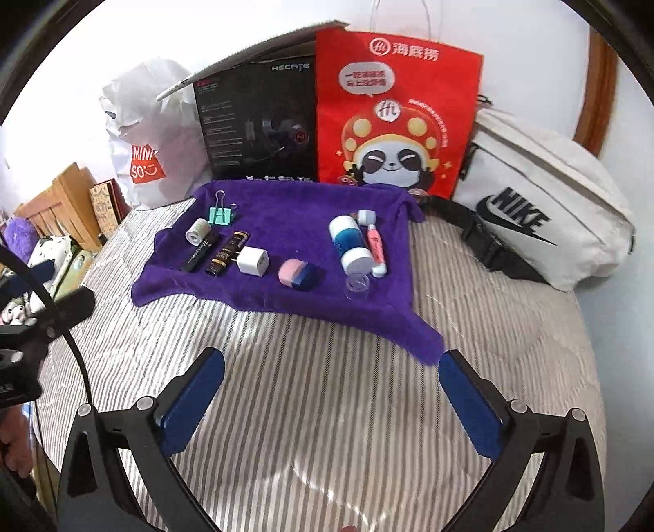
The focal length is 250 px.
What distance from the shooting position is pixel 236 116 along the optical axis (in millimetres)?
327

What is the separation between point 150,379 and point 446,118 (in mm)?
506

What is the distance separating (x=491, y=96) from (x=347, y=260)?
423mm

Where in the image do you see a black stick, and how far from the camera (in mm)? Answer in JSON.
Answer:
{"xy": [199, 252], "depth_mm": 311}

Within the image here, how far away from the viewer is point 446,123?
284 millimetres

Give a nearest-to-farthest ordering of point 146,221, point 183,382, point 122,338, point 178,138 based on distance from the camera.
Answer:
1. point 183,382
2. point 122,338
3. point 178,138
4. point 146,221

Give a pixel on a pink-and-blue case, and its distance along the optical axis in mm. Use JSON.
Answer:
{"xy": [296, 275], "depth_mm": 277}

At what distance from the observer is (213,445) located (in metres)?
0.179

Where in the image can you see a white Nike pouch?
(548, 213)

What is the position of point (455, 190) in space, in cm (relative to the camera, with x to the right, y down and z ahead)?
(20.8, -14.8, 36.9)

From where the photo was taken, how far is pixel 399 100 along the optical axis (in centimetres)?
27.6

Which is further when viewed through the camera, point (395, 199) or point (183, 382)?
point (395, 199)

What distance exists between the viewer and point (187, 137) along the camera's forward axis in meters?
0.338

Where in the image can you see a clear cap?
(357,284)

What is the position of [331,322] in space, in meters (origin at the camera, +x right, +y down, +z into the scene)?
(0.000, 0.047, 0.262)

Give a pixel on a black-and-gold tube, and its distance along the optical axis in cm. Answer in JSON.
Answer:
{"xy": [226, 253], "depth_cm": 31.0}

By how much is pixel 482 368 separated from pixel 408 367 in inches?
3.46

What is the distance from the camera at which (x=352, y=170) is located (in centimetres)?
36.7

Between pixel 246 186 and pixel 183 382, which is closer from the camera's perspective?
pixel 183 382

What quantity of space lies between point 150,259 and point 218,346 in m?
0.161

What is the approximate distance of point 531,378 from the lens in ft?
0.679

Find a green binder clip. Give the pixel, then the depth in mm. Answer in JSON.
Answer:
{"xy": [220, 215], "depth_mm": 356}

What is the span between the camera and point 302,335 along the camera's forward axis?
25.5cm
